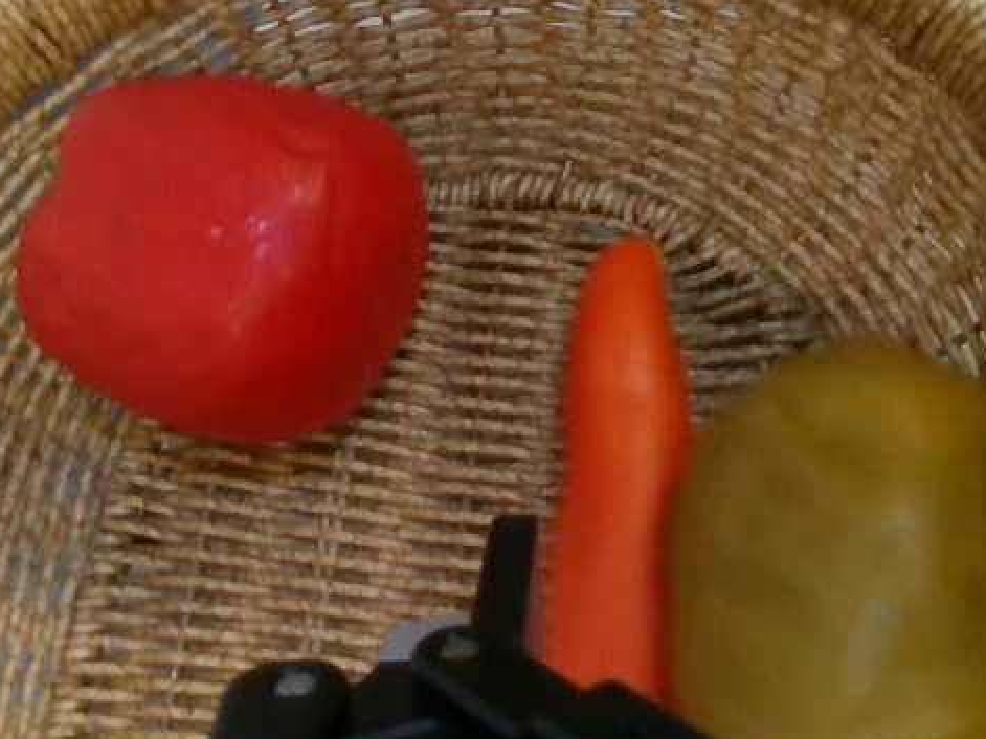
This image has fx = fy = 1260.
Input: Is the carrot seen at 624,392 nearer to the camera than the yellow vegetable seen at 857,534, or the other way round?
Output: The yellow vegetable.
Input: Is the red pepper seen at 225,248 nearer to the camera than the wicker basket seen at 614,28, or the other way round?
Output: The red pepper.
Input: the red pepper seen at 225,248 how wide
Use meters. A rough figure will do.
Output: About 0.07m.
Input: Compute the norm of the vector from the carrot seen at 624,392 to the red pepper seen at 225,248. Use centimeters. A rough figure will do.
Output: About 8cm.
